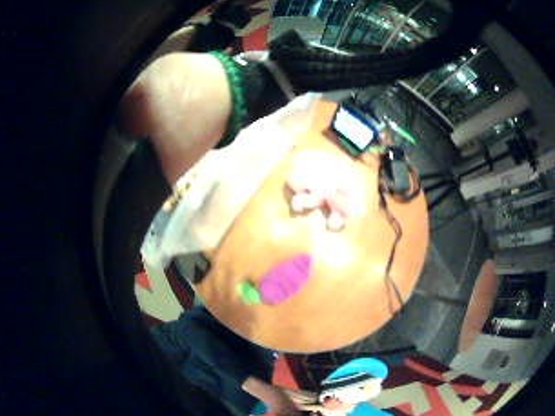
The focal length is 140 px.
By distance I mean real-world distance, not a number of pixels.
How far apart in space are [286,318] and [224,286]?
16.1 centimetres

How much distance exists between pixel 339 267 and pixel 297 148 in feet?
1.07

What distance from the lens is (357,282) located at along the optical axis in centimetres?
26.0

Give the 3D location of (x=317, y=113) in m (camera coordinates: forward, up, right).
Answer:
(0.388, 0.318, 0.116)

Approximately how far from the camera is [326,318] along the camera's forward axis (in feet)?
0.81

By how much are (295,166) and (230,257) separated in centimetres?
27.0

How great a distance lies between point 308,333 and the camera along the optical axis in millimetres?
244

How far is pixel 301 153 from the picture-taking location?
35.2 centimetres

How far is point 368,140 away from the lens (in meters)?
0.28

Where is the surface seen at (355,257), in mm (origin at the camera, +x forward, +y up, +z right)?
(275, -118, 177)

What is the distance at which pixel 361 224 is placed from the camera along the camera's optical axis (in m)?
0.29

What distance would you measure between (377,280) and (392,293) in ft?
0.22

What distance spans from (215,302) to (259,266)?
6.22 inches

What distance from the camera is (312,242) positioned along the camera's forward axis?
0.29m

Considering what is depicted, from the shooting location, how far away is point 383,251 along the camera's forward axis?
26.8 cm

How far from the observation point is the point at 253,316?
0.887 feet

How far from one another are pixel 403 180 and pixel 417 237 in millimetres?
179

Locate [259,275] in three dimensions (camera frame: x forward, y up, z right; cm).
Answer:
(29.1, -14.7, -4.5)
